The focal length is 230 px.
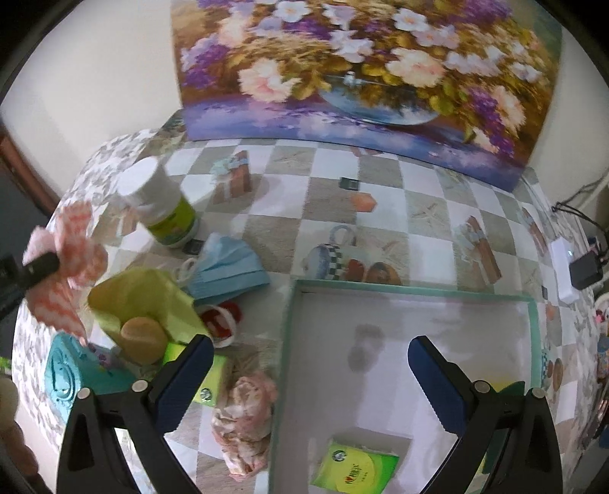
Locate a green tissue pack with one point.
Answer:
[356,469]

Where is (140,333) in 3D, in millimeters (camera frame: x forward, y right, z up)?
(169, -156, -61)

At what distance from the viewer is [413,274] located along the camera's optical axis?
0.745 ft

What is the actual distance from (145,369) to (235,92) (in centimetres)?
37.6

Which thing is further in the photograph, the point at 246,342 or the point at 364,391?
the point at 246,342

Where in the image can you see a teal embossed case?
(72, 376)

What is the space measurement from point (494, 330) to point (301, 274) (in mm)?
228

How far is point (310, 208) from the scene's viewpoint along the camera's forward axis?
26.0cm

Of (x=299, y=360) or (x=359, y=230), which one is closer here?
(x=299, y=360)

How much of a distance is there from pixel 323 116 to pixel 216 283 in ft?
0.87

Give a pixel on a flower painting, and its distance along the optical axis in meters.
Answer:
[362, 76], 0.221 meters

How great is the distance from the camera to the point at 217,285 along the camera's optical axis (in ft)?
0.60

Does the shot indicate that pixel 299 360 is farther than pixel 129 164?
No

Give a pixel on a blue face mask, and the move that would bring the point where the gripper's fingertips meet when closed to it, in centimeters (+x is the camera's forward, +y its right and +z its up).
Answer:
[228,268], offset (6.6, -7.0, 3.6)

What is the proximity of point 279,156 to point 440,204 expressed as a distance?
228mm

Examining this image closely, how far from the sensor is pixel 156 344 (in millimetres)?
176

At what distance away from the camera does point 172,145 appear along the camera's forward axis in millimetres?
324

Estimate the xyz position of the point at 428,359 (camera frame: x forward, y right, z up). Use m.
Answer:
(0.083, 0.050, -0.038)

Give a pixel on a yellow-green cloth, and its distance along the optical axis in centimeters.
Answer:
(152, 300), 18.4 centimeters

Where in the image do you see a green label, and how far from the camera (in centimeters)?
[172,222], 20.5 centimeters

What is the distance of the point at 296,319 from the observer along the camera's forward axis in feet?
0.67

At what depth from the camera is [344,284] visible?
196 mm

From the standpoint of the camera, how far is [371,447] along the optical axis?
15.8 centimetres
